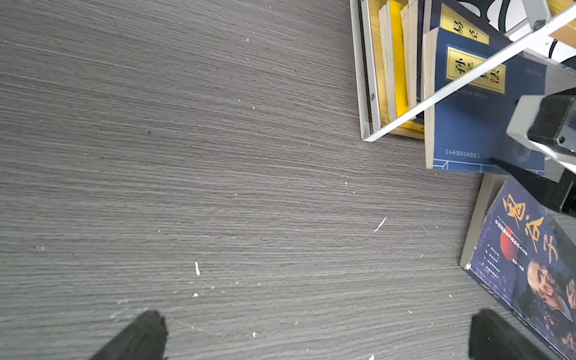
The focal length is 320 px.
Relative to the camera, pixel (x=446, y=327) sits at a depth of 34.2 cm.
Relative to the camera, pixel (x=30, y=296) sits at a depth of 22.7 cm.
Relative to the camera, pixel (x=530, y=310) sits at a depth of 37.9 cm.
Relative to the camera, pixel (x=249, y=12) sits at a depth of 34.0 cm.
Relative to the camera, pixel (x=56, y=205) sits at a depth of 24.2 cm.
Relative to the camera, pixel (x=174, y=124) sits at a depth of 28.4 cm.
Looking through the camera, pixel (x=460, y=102) is about 30.4 cm away.
